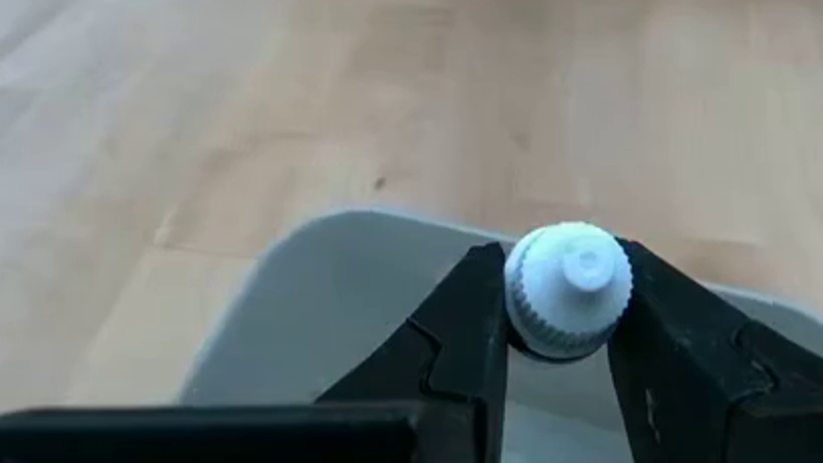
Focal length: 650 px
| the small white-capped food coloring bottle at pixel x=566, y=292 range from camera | 8.2 centimetres |
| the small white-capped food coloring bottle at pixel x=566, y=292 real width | 1.7 centimetres |
